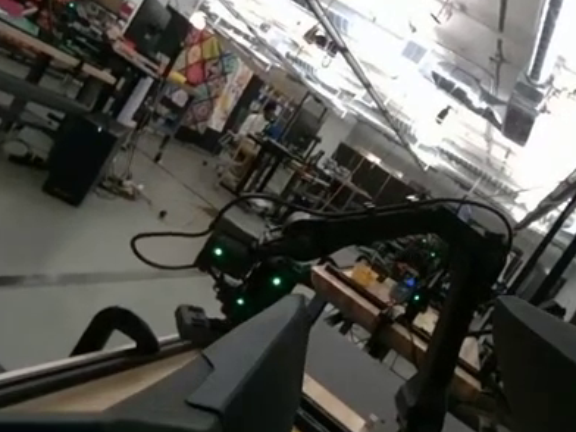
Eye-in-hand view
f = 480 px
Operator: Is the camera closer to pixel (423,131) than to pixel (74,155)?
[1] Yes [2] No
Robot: 2
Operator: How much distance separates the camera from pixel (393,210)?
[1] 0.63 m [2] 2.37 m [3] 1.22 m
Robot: 1
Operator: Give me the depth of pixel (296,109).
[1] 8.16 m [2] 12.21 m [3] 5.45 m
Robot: 3
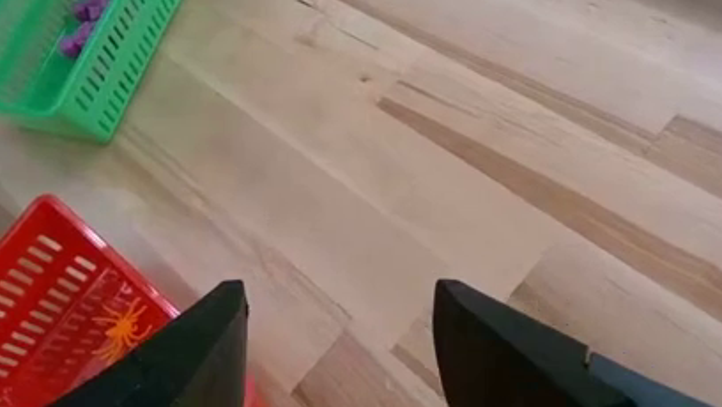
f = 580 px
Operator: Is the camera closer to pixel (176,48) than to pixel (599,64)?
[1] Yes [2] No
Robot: 2
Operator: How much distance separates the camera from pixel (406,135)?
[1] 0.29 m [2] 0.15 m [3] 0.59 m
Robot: 1
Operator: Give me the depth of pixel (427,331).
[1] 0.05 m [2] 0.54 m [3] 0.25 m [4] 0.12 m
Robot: 3
